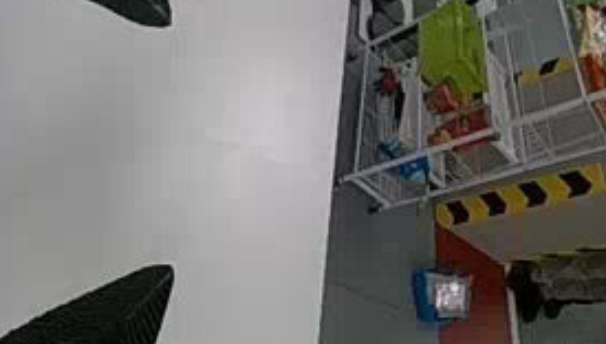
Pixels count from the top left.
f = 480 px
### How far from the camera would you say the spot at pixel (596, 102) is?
It's roughly 1.29 m from the lens.

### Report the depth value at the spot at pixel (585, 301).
Looks like 2.88 m.

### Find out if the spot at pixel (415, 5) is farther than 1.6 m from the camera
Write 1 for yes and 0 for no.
1

